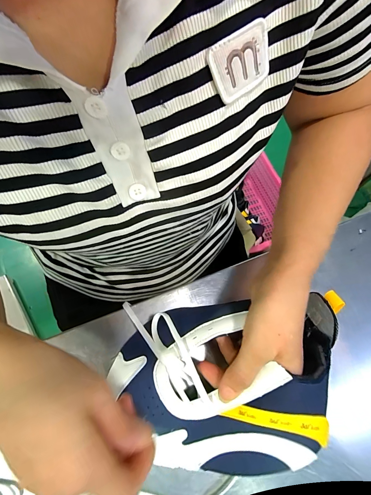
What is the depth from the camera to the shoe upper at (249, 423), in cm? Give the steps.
Edges: (107, 381), (329, 381)
True size across the view ~ 20.3 cm
Apparent size = 329 - 107 = 222 px
Focal length ~ 250 px
Distance from the camera = focal length * true size / apparent size = 250 * 20.3 / 222 = 22.9 cm
